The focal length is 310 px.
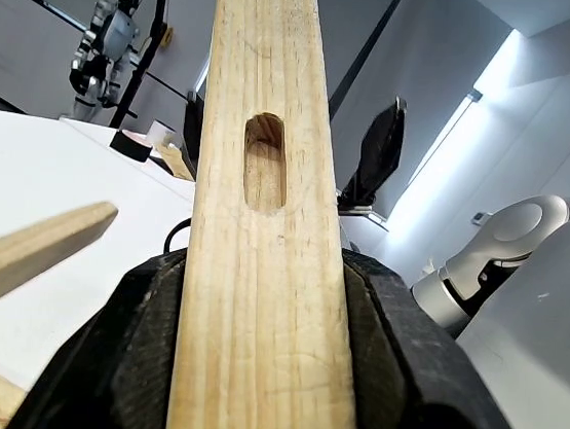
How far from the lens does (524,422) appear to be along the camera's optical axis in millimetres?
143

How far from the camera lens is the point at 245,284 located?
0.07m

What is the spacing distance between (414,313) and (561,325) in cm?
15.2

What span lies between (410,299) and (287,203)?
3.8 cm

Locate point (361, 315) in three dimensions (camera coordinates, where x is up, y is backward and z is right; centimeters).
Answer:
(-2.2, -6.8, 1.6)

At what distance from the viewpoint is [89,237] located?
0.14m

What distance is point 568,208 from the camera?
0.24 m

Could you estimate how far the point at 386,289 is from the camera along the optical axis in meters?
0.07

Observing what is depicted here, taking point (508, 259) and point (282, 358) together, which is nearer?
point (282, 358)

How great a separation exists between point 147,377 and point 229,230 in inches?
1.45

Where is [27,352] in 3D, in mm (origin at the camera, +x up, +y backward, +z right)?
(-105, -224, -197)

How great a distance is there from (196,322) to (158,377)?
0.01 m

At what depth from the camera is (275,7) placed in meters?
0.12

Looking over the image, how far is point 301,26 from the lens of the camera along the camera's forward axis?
0.383 ft

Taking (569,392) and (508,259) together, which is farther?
(508,259)

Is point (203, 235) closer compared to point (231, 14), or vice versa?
point (203, 235)

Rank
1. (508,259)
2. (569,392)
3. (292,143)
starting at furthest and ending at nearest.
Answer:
(508,259)
(569,392)
(292,143)

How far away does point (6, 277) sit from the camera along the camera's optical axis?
0.10 meters

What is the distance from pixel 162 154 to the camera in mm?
908

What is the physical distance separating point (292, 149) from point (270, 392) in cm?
6.3

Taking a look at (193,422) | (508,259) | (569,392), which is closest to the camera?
(193,422)

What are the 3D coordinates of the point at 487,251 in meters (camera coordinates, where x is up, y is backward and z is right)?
(-0.032, -0.276, 0.173)
